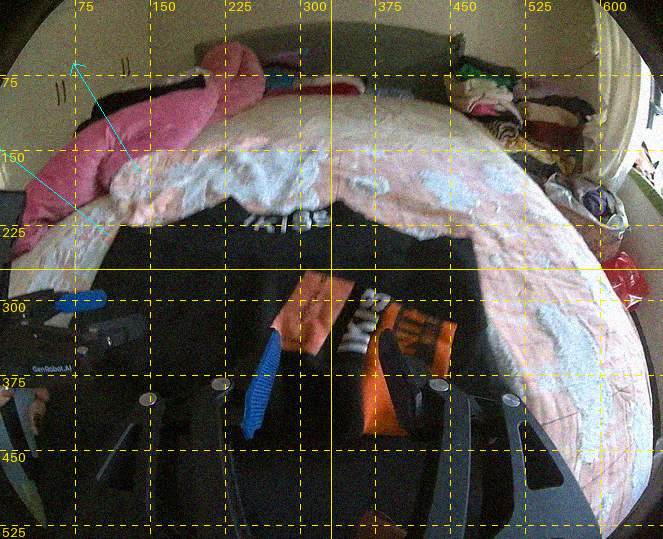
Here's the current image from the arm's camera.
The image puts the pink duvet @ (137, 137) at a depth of 44.5 cm.
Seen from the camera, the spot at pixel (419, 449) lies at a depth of 11.3 cm.
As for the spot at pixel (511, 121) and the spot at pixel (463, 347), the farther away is the spot at pixel (511, 121).
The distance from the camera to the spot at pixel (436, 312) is 17.6 cm.
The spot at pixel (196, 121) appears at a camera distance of 56.8 cm.
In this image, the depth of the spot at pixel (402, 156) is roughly 47.8 cm.
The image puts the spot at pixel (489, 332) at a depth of 17.3 cm.
